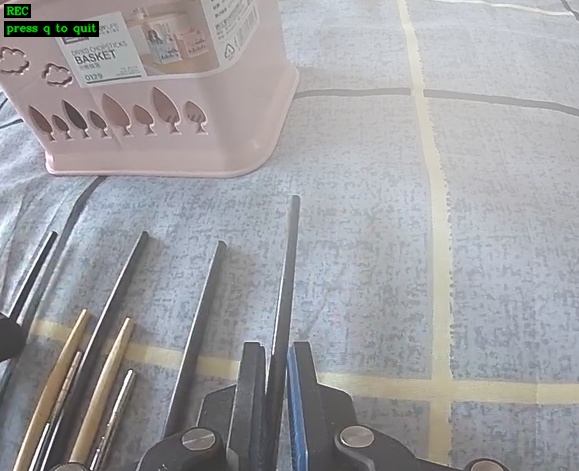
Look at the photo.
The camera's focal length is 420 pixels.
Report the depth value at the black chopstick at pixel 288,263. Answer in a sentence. Looking through the camera, the black chopstick at pixel 288,263 is about 15.3 cm away.
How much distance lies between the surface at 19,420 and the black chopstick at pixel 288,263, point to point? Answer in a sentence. From the surface at 19,420 to the black chopstick at pixel 288,263 it is 12.4 cm.
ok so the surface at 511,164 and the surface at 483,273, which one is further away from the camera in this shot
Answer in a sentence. Measured from the camera, the farther of the surface at 511,164 and the surface at 483,273 is the surface at 511,164.
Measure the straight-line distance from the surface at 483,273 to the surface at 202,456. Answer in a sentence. Taking depth into account, the surface at 483,273 and the surface at 202,456 are 11.1 cm apart.
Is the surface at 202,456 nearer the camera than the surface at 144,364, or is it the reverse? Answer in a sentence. Comparing the surface at 202,456 and the surface at 144,364, the smaller distance from the camera belongs to the surface at 202,456.
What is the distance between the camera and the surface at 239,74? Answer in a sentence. Looking through the camera, the surface at 239,74 is about 16.3 cm away.
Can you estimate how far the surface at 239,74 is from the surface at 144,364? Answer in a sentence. A straight line from the surface at 144,364 to the surface at 239,74 would be 11.8 cm long.
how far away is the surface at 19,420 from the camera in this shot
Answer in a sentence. The estimated depth of the surface at 19,420 from the camera is 12.7 cm.
